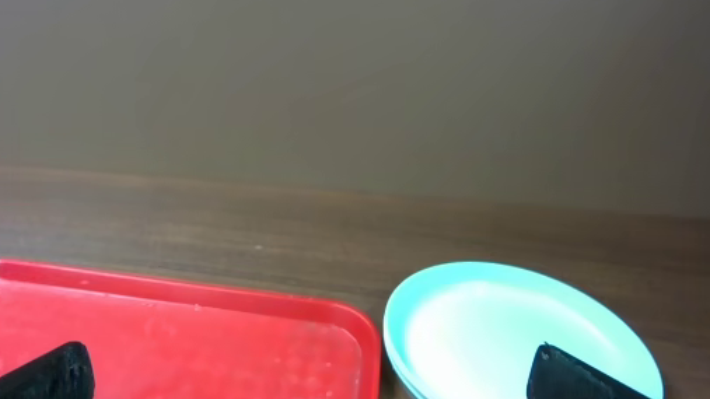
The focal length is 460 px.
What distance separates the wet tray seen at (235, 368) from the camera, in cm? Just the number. 33.6
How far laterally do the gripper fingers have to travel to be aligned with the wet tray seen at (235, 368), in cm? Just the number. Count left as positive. 5.7
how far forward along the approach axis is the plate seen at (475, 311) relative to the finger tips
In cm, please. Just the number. 24.4
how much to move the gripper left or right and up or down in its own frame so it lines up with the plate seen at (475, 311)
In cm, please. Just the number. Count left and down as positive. -14.0, 17.9
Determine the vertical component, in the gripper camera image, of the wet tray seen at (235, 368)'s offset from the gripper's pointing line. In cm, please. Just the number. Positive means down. 18.3
